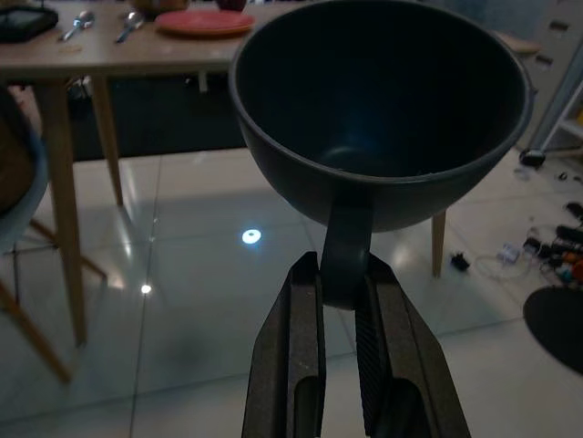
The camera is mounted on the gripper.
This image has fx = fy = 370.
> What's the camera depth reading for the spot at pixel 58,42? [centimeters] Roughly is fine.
65 cm.
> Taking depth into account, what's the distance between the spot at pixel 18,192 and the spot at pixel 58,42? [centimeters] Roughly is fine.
31 cm.
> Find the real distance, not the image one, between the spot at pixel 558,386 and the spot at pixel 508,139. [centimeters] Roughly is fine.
105 cm.
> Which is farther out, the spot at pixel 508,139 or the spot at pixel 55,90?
The spot at pixel 55,90.
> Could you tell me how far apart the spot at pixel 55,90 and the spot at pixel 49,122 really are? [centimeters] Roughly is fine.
7 cm.
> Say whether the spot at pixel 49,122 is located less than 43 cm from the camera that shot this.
No.
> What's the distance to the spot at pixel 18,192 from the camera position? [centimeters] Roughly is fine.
74 cm.
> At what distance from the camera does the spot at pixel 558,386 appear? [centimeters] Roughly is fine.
86 cm.
